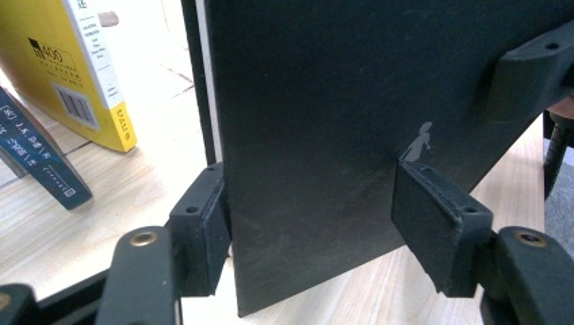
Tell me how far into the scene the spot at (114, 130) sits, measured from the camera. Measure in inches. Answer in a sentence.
Along the camera's viewing axis, the spot at (114, 130) is 8.1 inches out.
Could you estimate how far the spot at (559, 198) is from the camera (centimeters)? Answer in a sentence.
Seen from the camera, the spot at (559, 198) lies at a depth of 114.9 centimeters.
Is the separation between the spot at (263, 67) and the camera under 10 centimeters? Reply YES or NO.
YES
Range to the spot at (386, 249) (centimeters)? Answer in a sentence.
In this image, the depth of the spot at (386, 249) is roughly 18.2 centimeters.
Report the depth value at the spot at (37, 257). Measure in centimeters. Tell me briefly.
The spot at (37, 257) sits 16.7 centimeters from the camera.
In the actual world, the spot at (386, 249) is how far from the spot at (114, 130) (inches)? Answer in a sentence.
A straight line from the spot at (386, 249) to the spot at (114, 130) would be 7.9 inches long.
